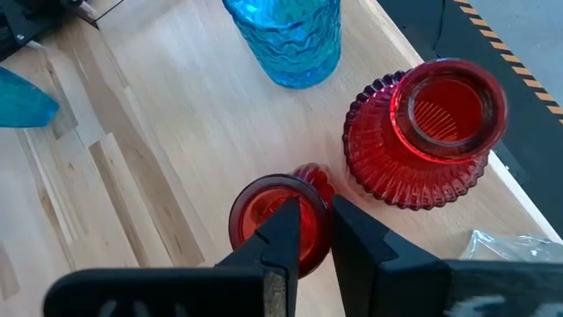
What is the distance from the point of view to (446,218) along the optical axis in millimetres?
189

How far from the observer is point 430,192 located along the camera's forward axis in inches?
4.15

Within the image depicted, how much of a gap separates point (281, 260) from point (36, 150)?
53.8 cm

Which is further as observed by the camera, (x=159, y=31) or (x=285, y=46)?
(x=159, y=31)

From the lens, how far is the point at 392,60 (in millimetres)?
210

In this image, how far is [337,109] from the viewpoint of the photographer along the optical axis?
0.697ft

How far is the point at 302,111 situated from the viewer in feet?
0.712

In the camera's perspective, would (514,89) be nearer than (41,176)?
No

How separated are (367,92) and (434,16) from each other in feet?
4.298

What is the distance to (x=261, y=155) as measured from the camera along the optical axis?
0.218 m

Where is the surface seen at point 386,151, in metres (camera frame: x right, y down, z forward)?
(0.036, -0.003, 0.102)

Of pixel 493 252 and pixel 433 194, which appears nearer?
pixel 433 194

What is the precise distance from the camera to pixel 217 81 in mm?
232

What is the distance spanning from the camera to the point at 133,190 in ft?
1.299

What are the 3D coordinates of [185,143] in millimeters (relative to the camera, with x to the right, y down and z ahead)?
(-82, -12, 230)

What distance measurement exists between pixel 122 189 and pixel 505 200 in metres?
0.432

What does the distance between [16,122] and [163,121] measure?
0.320m
